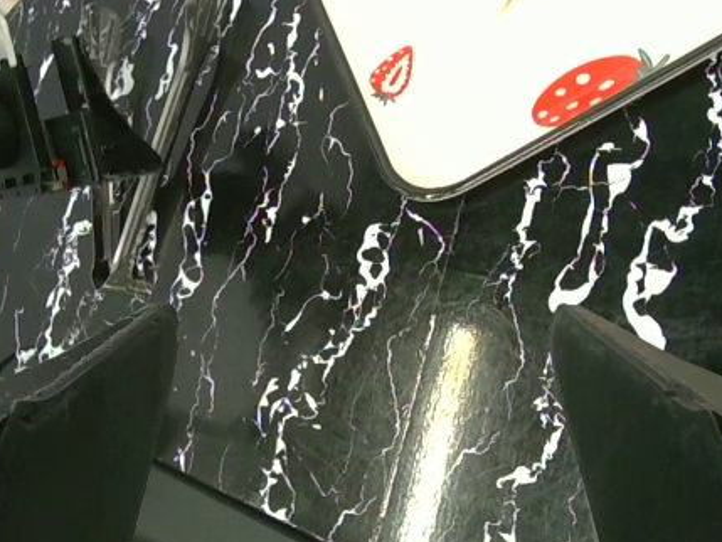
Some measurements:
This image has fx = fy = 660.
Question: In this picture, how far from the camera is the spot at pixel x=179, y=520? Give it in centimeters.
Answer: Around 47.2 centimeters.

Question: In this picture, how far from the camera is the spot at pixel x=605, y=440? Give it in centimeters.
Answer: Around 11.8 centimeters.

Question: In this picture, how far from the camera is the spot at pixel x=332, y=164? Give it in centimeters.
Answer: Around 46.6 centimeters.

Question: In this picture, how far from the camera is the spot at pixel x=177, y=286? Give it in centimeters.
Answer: Around 51.6 centimeters.

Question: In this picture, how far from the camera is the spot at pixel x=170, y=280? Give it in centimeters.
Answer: Around 52.1 centimeters.

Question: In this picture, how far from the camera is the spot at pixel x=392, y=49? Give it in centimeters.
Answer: Around 45.3 centimeters.

